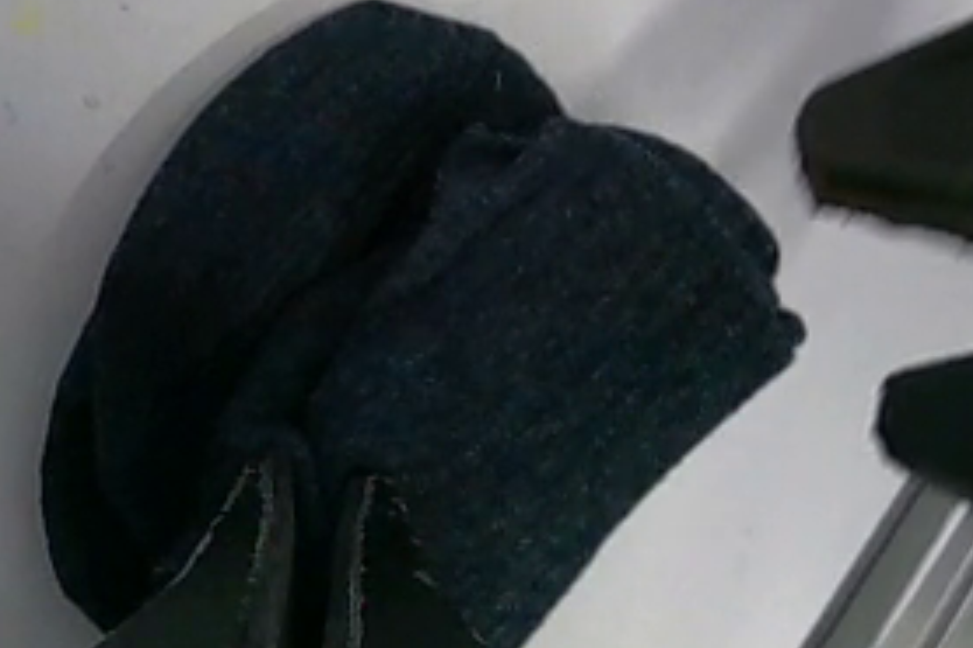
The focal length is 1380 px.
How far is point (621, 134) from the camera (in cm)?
15.7
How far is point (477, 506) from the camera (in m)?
0.150
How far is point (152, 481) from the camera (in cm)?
15.3
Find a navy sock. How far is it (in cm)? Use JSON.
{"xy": [390, 316], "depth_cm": 15.4}
